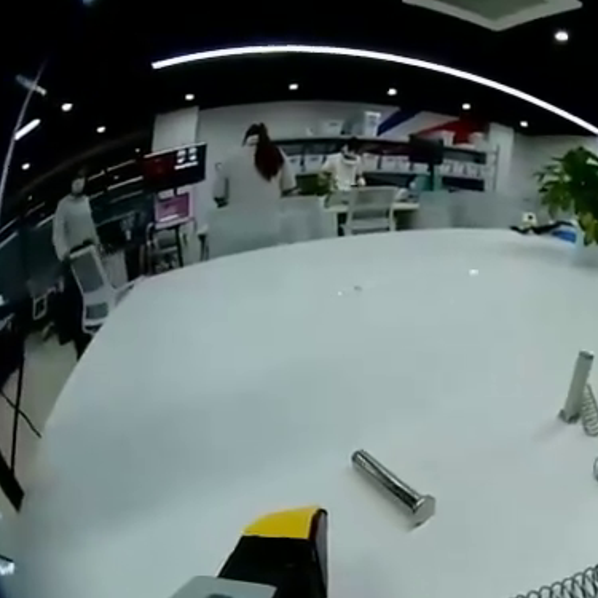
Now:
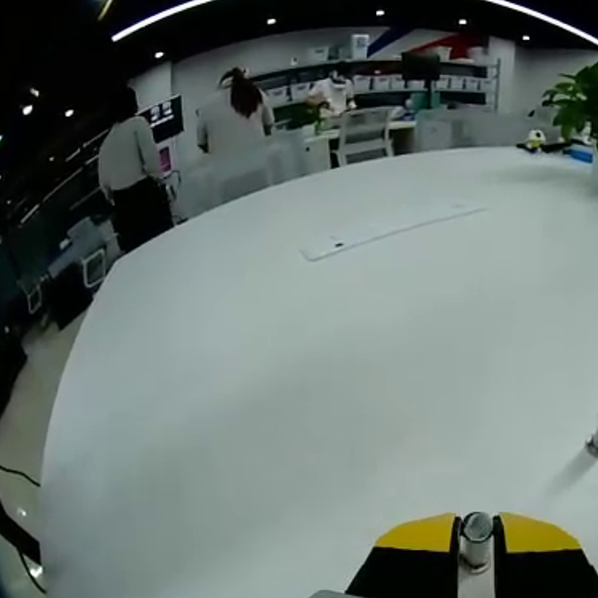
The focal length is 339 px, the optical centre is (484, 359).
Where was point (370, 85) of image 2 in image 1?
[378, 164]
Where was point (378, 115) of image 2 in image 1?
[384, 194]
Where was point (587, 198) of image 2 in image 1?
[570, 267]
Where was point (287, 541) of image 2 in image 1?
[296, 464]
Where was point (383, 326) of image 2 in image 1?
[392, 338]
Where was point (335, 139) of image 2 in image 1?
[343, 213]
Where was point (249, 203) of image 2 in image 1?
[268, 252]
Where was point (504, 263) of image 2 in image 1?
[493, 306]
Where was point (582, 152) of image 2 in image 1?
[569, 232]
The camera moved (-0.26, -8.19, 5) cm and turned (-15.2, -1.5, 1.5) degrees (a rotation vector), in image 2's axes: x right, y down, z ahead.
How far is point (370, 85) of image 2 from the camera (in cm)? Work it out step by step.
In image 1: (378, 164)
Lens distortion: too large to triangulate
Estimated depth ≈ 354.8 cm
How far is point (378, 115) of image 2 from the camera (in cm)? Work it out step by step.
In image 1: (384, 194)
Lens distortion: too large to triangulate
Estimated depth ≈ 219.9 cm
